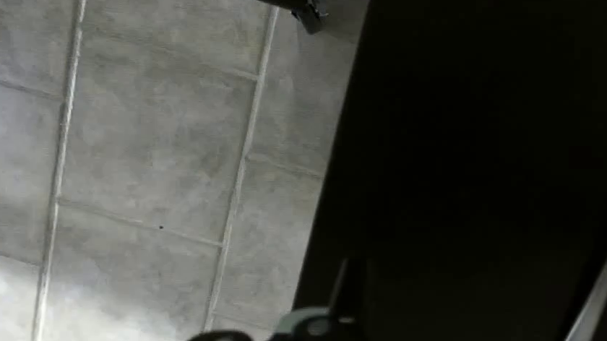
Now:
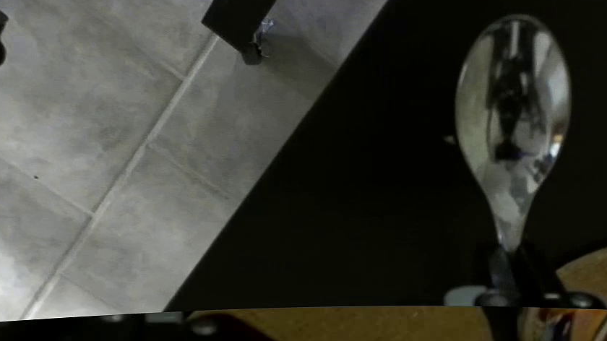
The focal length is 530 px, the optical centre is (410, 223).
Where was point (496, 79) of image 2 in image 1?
moved
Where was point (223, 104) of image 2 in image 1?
[301, 87]
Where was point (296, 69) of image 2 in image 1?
[357, 23]
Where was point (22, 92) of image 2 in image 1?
[123, 150]
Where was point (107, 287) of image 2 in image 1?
[258, 312]
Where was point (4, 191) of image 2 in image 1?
[139, 250]
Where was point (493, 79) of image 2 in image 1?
moved
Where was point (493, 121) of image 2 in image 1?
moved
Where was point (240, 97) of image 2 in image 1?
[314, 74]
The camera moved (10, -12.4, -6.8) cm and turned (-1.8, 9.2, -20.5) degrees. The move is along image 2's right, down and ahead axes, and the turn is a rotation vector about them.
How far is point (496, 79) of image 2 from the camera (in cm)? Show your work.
Same point in image 1: it moved, so can't triangulate
Estimated depth ≈ 15.9 cm
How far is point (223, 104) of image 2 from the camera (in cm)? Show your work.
Same point in image 1: (301, 87)
Lens distortion: small
Without the rotation = (301, 87) rotated by (1.8, -9.2, 20.5) degrees = (270, 17)
Parallax in y = 17 − 104 = -87 px
Pixels from centre = 17 − 223 = -206 px
Depth = (focal length × move down − pixels from centre × move ahead) ÷ parallax = (530 × (-12.4) − (-206) × (-6.8)) ÷ (-87) = (-6572 − 1400.8) ÷ (-87) = -7972.8 ÷ (-87) = 91.6 cm
